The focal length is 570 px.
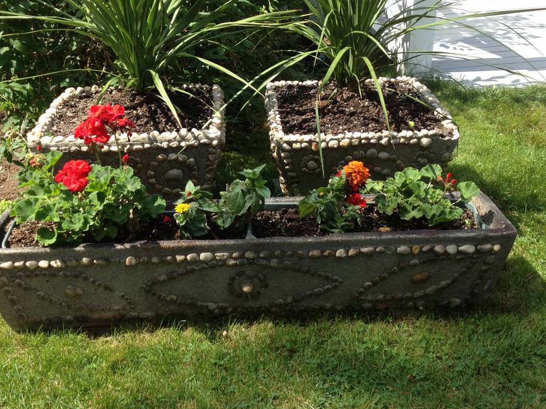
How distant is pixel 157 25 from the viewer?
2.36m

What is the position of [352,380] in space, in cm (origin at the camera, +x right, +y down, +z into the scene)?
(26, 59, 195)

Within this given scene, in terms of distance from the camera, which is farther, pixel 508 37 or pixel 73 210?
pixel 508 37

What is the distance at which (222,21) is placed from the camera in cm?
328

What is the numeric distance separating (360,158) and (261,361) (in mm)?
966

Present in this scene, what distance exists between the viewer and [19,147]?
273 centimetres

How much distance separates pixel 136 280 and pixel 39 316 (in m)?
0.41

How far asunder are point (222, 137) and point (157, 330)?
0.83m

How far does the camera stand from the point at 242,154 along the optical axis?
3.49 meters

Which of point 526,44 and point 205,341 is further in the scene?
point 526,44

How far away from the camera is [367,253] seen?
2.05m

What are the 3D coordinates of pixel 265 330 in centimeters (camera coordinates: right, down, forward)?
(-3, 47, 215)

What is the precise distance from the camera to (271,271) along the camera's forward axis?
82.0 inches

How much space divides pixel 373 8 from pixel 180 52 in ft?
2.81

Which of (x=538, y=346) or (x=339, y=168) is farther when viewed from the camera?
(x=339, y=168)

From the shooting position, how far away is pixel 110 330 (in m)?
2.18

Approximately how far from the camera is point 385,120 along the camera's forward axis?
248 centimetres

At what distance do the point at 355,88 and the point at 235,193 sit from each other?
98 cm

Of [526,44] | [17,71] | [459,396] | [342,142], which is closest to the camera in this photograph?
[459,396]

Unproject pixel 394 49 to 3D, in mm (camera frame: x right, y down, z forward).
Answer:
(974, -1249, 4602)

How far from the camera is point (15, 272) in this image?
1.98 m

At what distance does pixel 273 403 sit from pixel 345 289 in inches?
19.9

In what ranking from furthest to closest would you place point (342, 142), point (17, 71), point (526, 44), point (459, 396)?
point (526, 44)
point (17, 71)
point (342, 142)
point (459, 396)
